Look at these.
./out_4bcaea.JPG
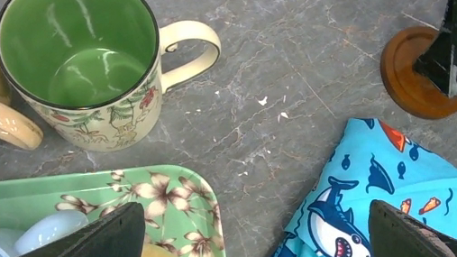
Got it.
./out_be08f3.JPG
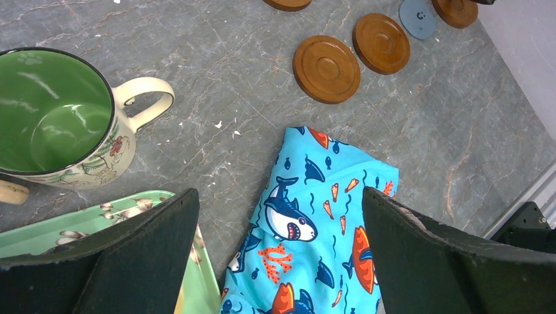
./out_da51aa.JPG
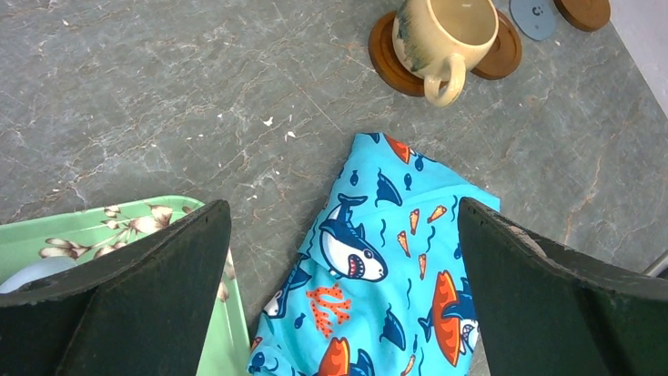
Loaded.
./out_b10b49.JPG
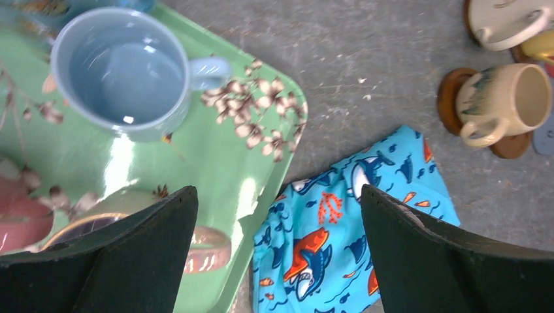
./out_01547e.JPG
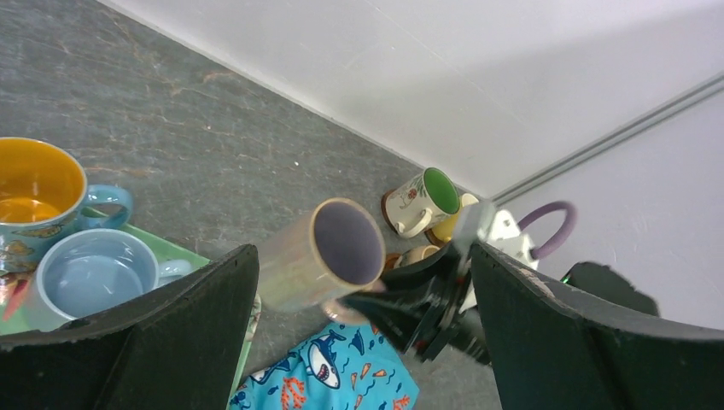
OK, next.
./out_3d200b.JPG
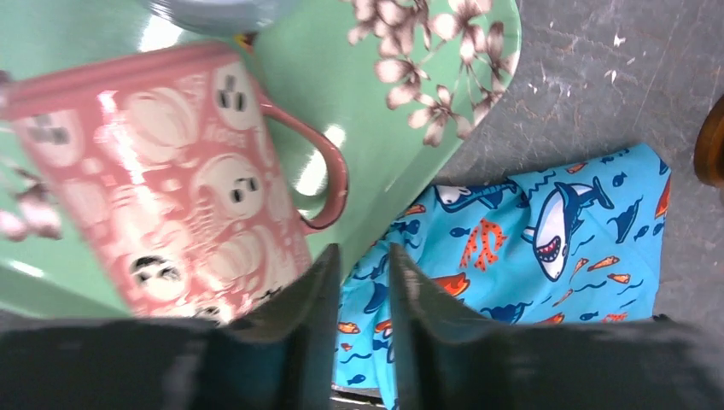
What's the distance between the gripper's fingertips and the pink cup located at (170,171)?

Looks like 0.076 meters.

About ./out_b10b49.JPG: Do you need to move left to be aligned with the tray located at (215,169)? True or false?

True.

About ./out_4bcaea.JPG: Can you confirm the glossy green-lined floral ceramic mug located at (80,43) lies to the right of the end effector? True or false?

False.

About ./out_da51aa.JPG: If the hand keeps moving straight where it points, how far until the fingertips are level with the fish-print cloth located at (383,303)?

Roughly 0.033 meters ahead of the tips.

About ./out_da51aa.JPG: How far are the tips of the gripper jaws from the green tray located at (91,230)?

About 0.257 meters straight-line.

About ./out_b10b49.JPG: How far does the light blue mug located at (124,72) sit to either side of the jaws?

It's 0.153 meters left.

